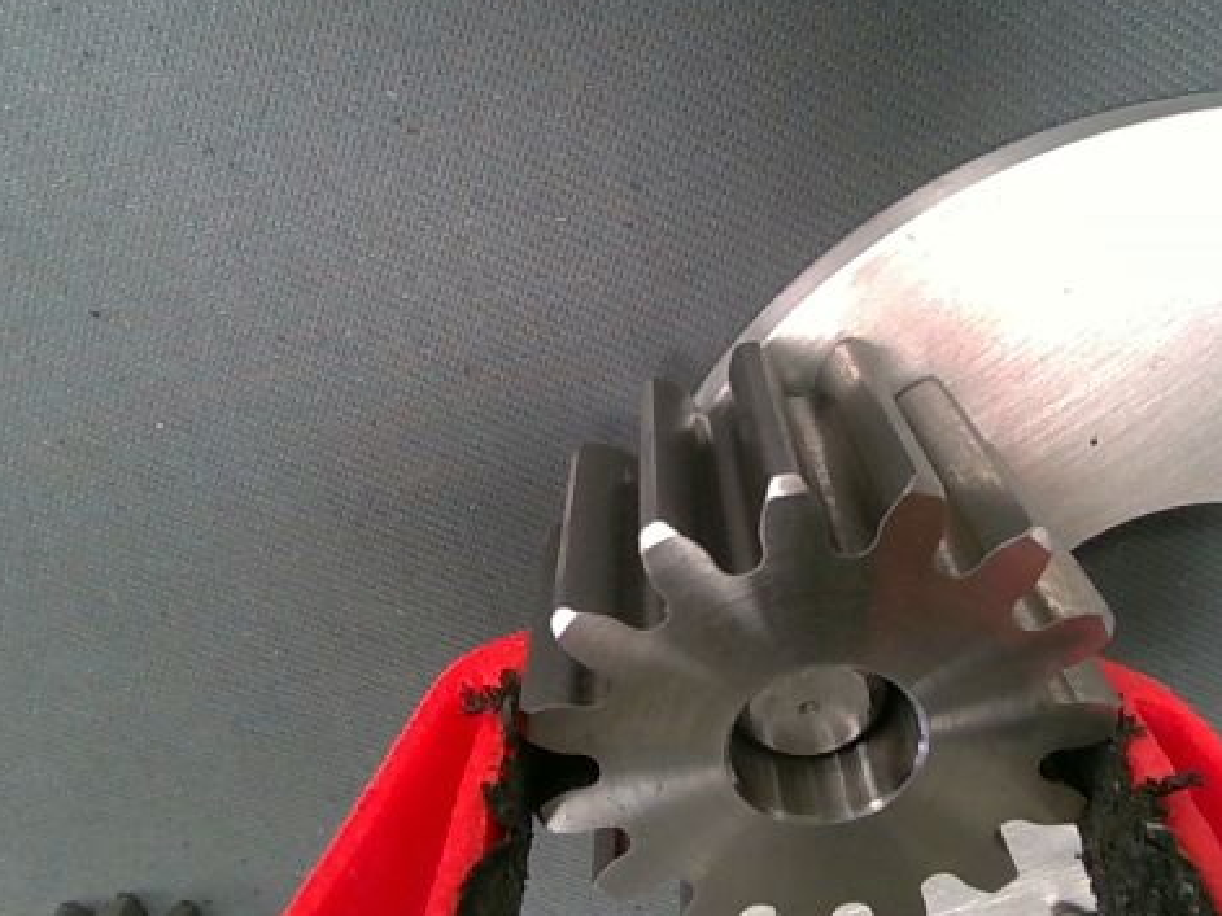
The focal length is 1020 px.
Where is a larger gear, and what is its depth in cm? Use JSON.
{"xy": [813, 644], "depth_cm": 7.6}
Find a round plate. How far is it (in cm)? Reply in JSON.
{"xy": [1194, 299], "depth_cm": 10.1}
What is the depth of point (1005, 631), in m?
0.08
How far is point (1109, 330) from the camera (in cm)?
10.2
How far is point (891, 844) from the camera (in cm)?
8.5
